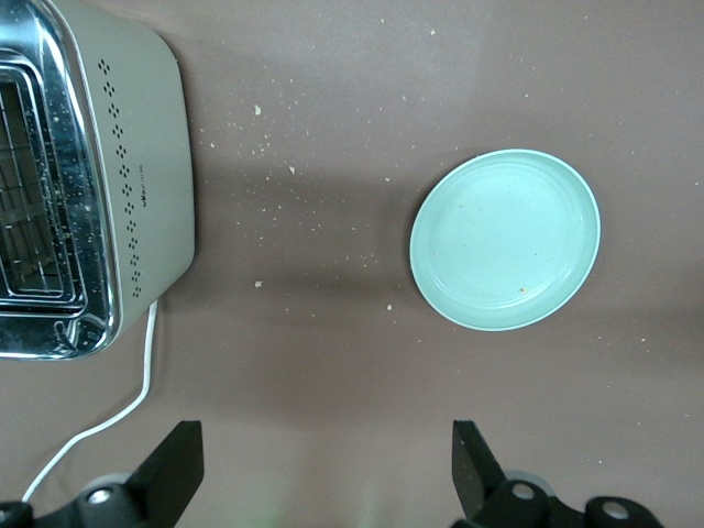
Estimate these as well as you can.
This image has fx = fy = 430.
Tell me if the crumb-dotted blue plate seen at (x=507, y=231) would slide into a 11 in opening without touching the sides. yes
